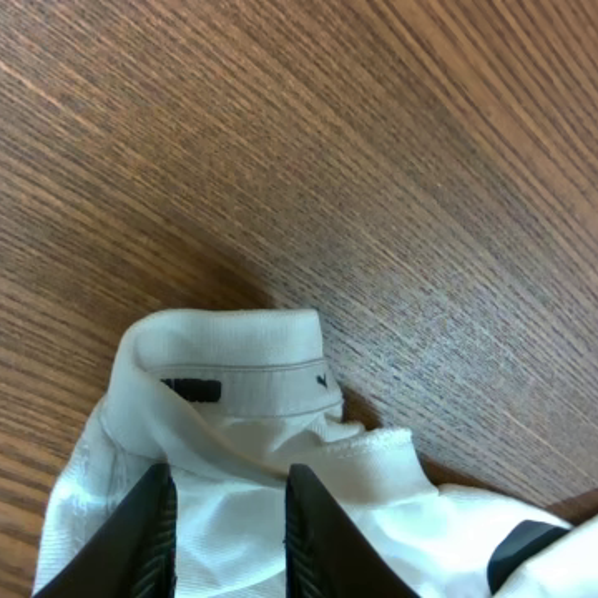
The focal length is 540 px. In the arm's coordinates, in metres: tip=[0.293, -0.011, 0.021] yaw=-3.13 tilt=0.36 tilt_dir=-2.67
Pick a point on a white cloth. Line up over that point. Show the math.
White cloth: pixel (231, 441)
Spot straight below the gripper: (204, 441)
Gap right in the image ≈ 0.007 m
Gap up in the image ≈ -0.005 m
Image right, in the arm's axes = (cos(yaw), sin(yaw)) = (cos(-3.13), sin(-3.13)) = (-1.000, -0.012)
Image up, in the arm's axes = (-sin(yaw), cos(yaw)) = (0.012, -1.000)
Move = gap right * image right + gap up * image up = 0.007 * (-1.000, -0.012) + (-0.005) * (0.012, -1.000) = (-0.007, 0.005) m
Goal = tip + move = (0.293, -0.011) + (-0.007, 0.005) = (0.286, -0.006) m
Length of the move = sqrt((-0.007)^2 + 0.005^2) = 0.009 m
Lined up before the move (within 0.02 m)? 0.009 < 0.02, so yes
